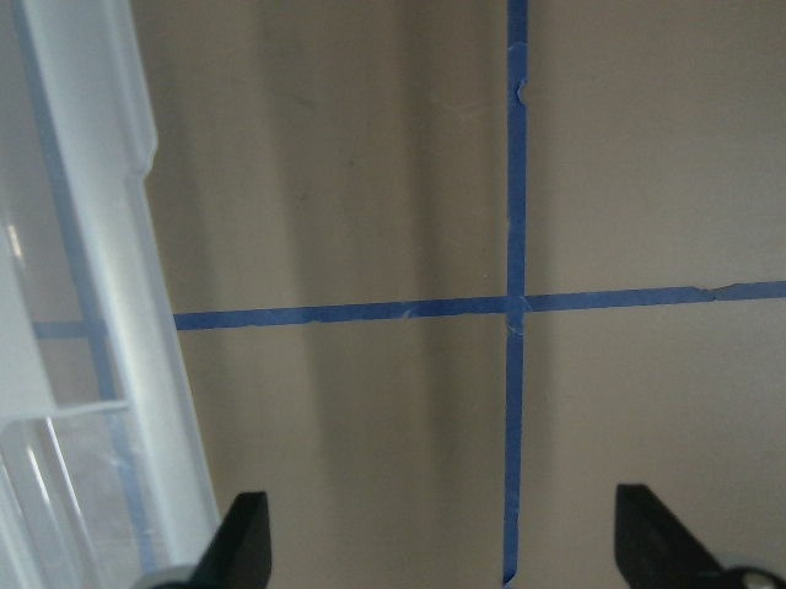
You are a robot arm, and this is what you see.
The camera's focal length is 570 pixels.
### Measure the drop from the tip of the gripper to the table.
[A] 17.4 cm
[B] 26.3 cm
[A] 17.4 cm

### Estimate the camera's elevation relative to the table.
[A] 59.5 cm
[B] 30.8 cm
[B] 30.8 cm

